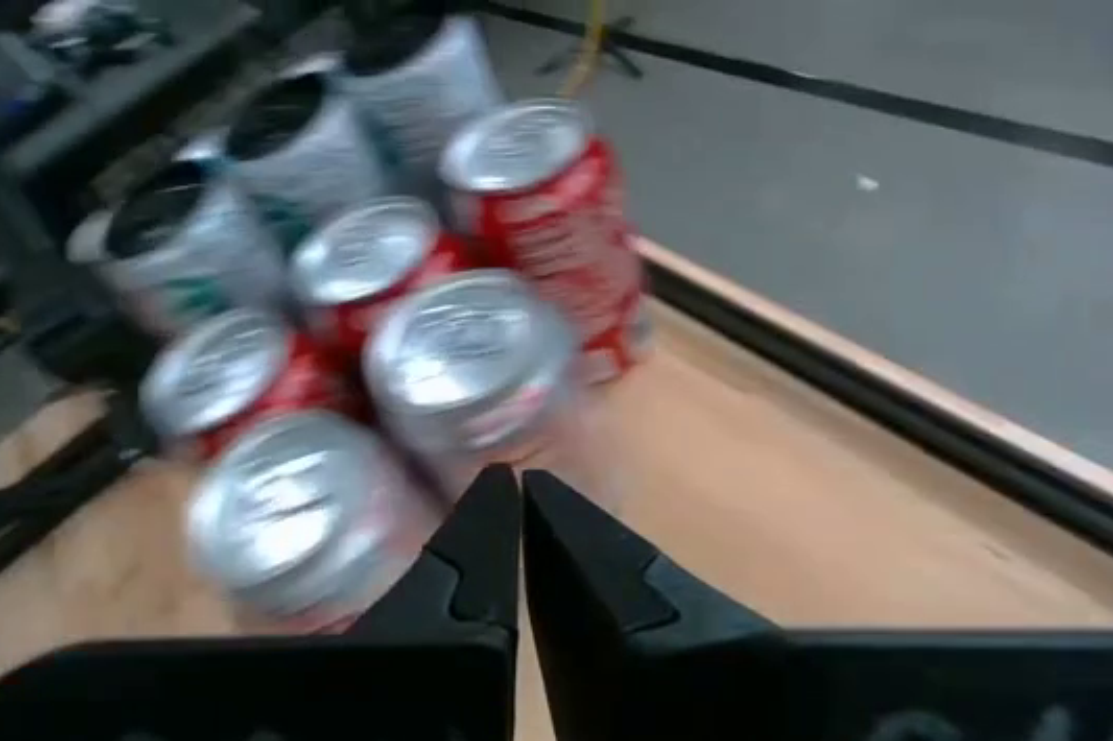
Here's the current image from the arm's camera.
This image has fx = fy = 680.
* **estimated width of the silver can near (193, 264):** 6 centimetres
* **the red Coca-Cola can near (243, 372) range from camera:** 23 centimetres
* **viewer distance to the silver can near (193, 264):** 26 centimetres
